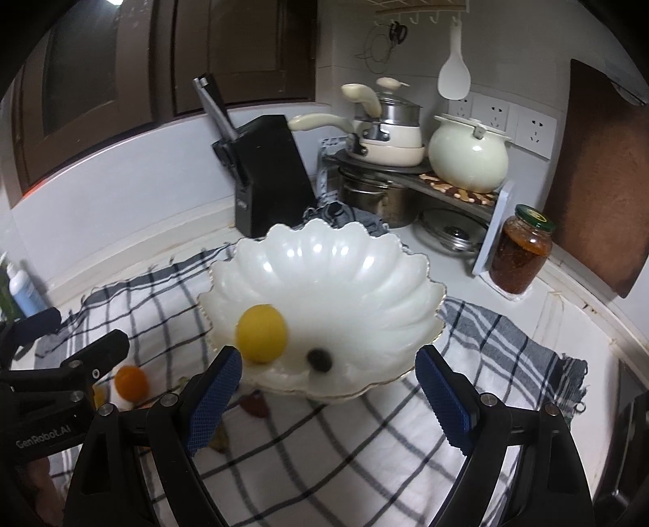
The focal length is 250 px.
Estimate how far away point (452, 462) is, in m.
0.173
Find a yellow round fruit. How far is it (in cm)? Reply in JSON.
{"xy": [261, 333], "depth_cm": 23.8}
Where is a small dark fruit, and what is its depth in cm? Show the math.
Location: (320, 360)
Endpoints: (312, 349), (328, 371)
Span in pixels = √((328 - 312)² + (371 - 349)²) = 27 px
Physical span ≈ 2.9 cm
Depth = focal length × physical span / span in pixels = 250 × 2.9 / 27 = 26.9 cm
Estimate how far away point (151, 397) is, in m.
0.215
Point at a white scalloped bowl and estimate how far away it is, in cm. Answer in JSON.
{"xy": [324, 251], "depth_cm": 38.6}
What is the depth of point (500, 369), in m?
0.253
